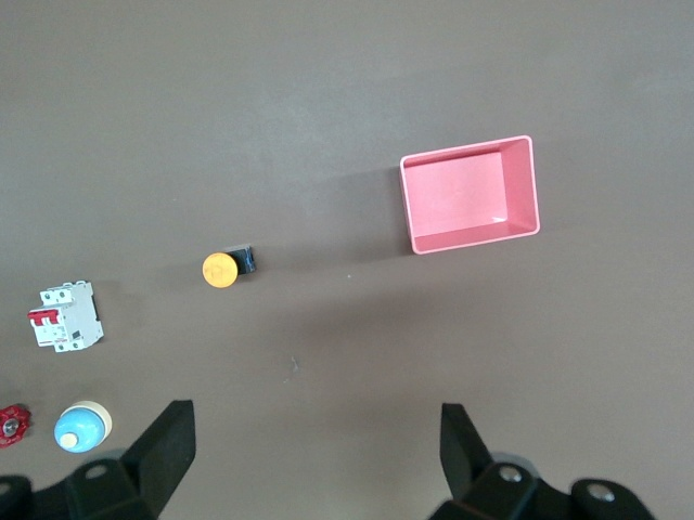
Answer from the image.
1. Give an estimate of the distance between the yellow button at (220, 270) and the pink box at (468, 195). In cm, please. Tell me briefly.
Around 31.2 centimeters.
2. Between the point at (324, 294) and the point at (262, 132), what's the distance in cm? Tell me briefly.
Approximately 21.5 centimeters.
3. I need to know: is the yellow button at (220, 270) over 20 centimeters from the camera? Reply YES or NO.
YES
4. How far does the point at (470, 260) sit from the point at (637, 80) in cm? Answer in a sentence.
They're about 29.7 centimeters apart.
